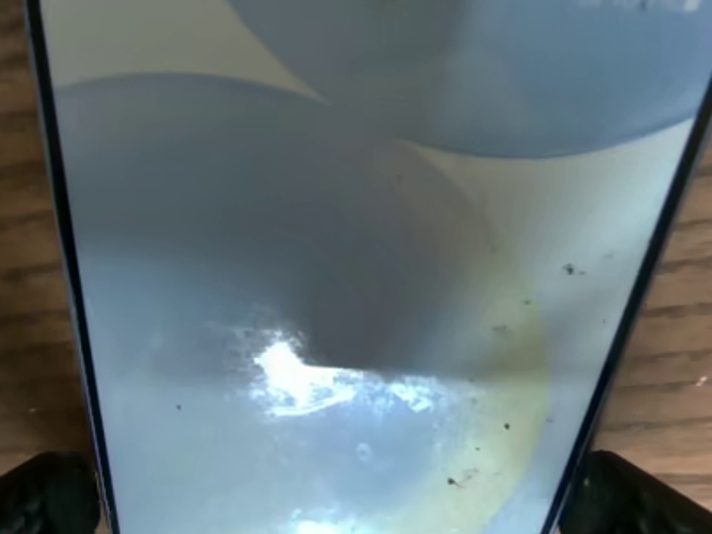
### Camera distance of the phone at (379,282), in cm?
It's roughly 7.7cm from the lens.

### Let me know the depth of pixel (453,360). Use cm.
It's roughly 8.3cm from the lens.

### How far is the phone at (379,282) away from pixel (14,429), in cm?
That's roughly 6.9cm.

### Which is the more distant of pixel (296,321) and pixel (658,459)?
That's pixel (658,459).

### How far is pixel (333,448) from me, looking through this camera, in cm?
I'd estimate 8.8cm.

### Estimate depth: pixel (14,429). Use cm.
The depth is 9.3cm.

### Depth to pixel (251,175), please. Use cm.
About 7.0cm.

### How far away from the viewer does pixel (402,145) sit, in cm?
I'd estimate 6.9cm.

